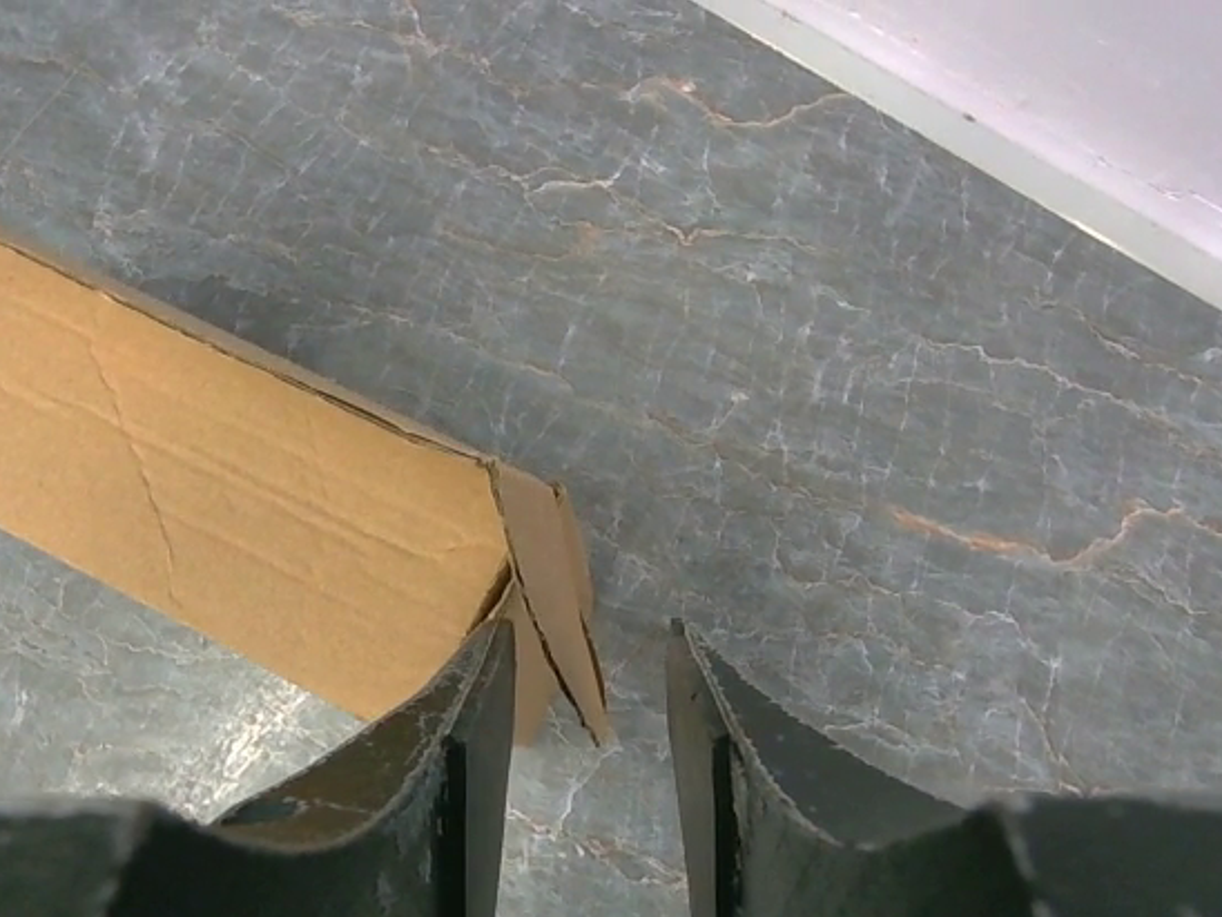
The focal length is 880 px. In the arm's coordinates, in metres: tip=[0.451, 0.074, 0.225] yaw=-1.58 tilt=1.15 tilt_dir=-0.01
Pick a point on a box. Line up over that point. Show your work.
Box: at (328, 538)
Spot straight below the gripper: (596, 718)
Offset right in the image ≈ -0.054 m
Offset up in the image ≈ 0.026 m
Image right, in the arm's axes = (cos(yaw), sin(yaw)) = (cos(-1.58), sin(-1.58)) = (-0.009, -1.000)
Image up, in the arm's axes = (-sin(yaw), cos(yaw)) = (1.000, -0.009)
Move = offset right × image right + offset up × image up = -0.054 × (-0.009, -1.000) + 0.026 × (1.000, -0.009) = (0.026, 0.054) m
Target = tip + move = (0.451, 0.074) + (0.026, 0.054) = (0.477, 0.128) m
Distance to move = √(0.026² + 0.054²) = 0.060 m
Lined up already (within 0.02 m)? 0.060 ≥ 0.02, so no
